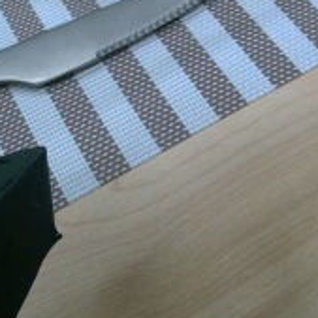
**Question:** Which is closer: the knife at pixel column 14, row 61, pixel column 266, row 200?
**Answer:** pixel column 266, row 200

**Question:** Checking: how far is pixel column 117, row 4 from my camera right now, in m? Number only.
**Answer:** 0.158

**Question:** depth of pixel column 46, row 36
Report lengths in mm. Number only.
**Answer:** 155

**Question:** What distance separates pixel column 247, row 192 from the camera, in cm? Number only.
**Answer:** 12.7

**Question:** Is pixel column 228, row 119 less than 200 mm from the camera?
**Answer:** yes

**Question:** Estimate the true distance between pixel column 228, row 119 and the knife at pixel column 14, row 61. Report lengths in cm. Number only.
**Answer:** 8.0

